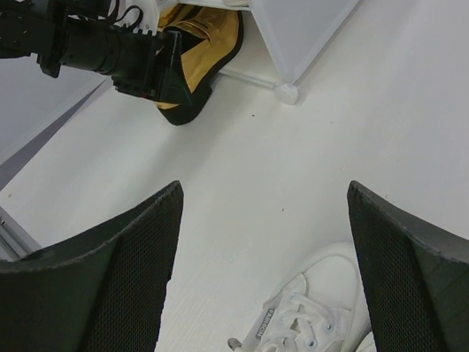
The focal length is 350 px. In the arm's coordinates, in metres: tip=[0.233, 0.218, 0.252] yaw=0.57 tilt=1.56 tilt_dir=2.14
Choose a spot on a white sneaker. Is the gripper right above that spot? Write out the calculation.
White sneaker: at (316, 315)
Going straight down, the gripper lands at: (345, 303)
Gap right in the image ≈ -0.023 m
Gap up in the image ≈ -0.010 m
Image right, in the arm's axes = (cos(yaw), sin(yaw)) = (cos(0.57), sin(0.57)) = (0.842, 0.540)
Image up, in the arm's axes = (-sin(yaw), cos(yaw)) = (-0.540, 0.842)
Move = gap right × image right + gap up × image up = -0.023 × (0.842, 0.540) + (-0.010) × (-0.540, 0.842) = (-0.014, -0.021) m
Goal = tip + move = (0.233, 0.218) + (-0.014, -0.021) = (0.219, 0.197) m
Length of the move = √((-0.014)² + (-0.021)²) = 0.025 m
Lined up (within 0.02 m)? 0.025 ≥ 0.02, so no
